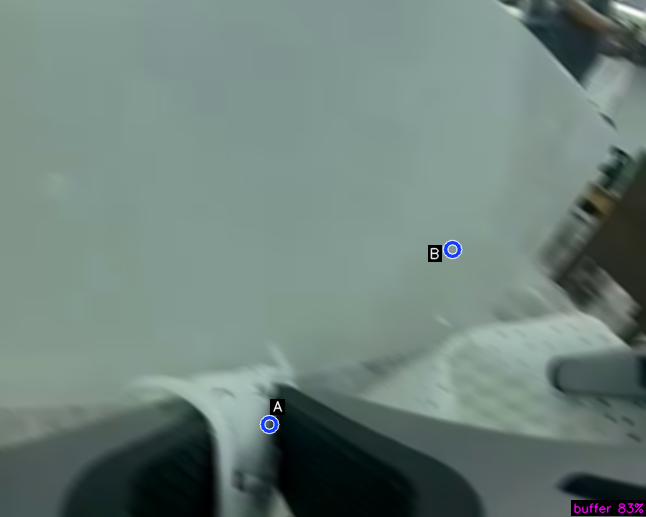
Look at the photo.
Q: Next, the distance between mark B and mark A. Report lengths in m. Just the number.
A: 0.48
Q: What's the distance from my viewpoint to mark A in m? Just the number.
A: 0.10
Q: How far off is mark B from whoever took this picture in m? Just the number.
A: 0.52
